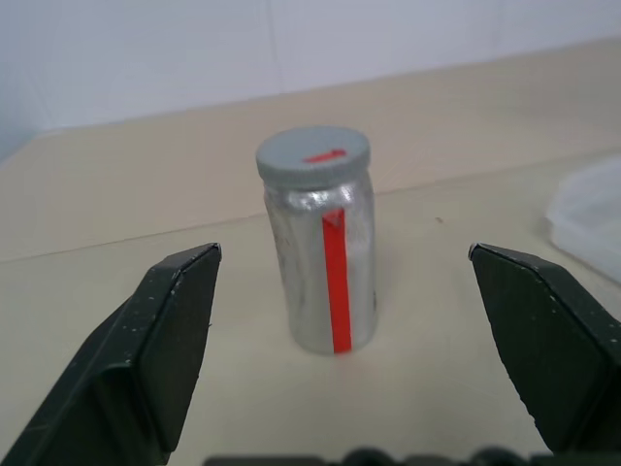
Q1. Depth check: which is nearer the camera, the spot at (x=96, y=362) or the jar seen at (x=324, y=263)?
A1. the spot at (x=96, y=362)

Q2. How much is the distance from the spot at (x=96, y=362) to the jar seen at (x=324, y=263)?
A2. 125 mm

Q3. Estimate depth: the spot at (x=361, y=283).
A3. 189 mm

